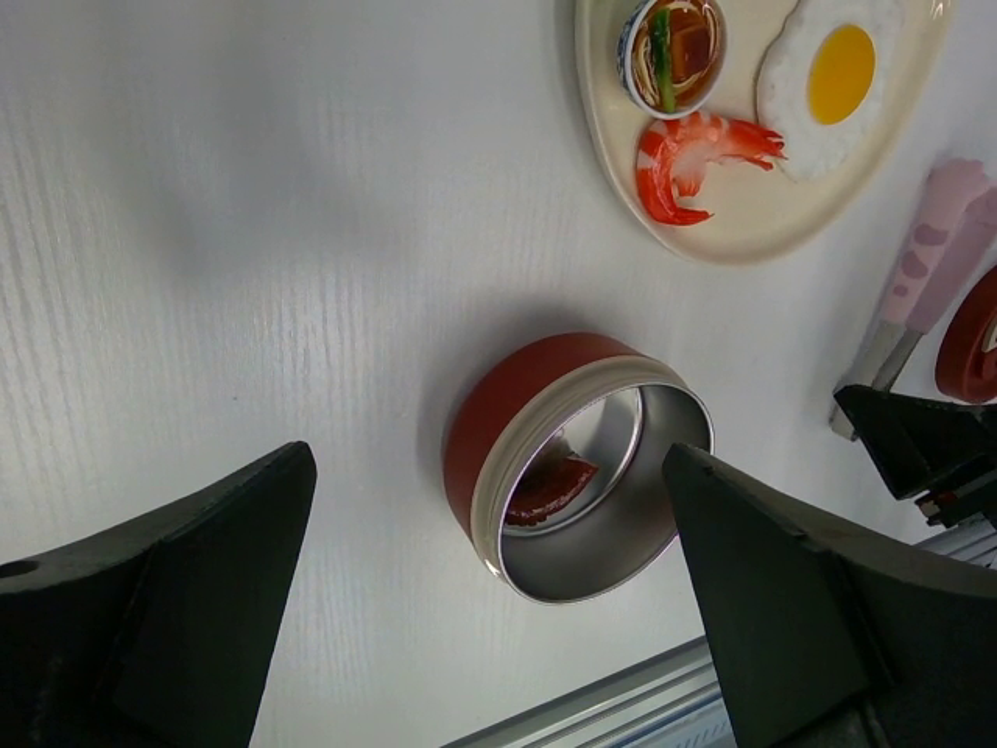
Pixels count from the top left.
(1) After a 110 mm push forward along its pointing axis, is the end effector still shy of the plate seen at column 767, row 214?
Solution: yes
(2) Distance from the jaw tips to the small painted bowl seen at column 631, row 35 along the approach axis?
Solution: 137 mm ahead.
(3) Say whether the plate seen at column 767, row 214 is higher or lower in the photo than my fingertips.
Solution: The plate seen at column 767, row 214 is higher in the photo.
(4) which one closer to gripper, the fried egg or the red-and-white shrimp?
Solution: It's the red-and-white shrimp that's closer.
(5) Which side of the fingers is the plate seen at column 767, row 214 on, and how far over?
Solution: From here, 130 mm right.
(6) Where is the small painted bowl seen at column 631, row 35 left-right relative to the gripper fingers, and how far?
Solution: 45 mm right.
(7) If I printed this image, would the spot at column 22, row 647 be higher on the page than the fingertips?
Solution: No.
